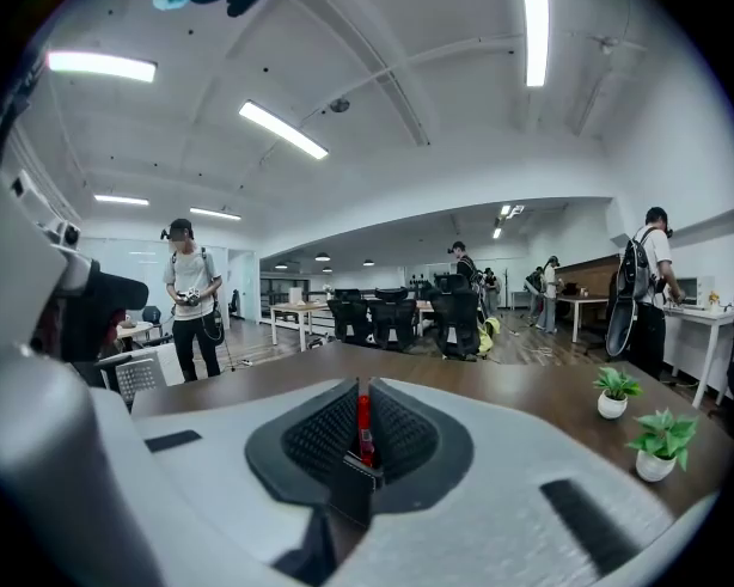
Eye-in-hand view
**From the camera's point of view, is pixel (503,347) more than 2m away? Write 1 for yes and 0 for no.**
1

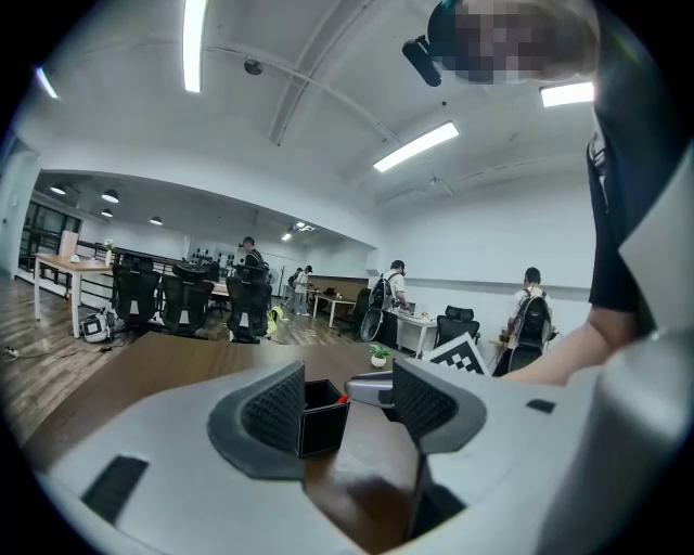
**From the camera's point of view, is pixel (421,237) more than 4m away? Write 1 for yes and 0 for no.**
0

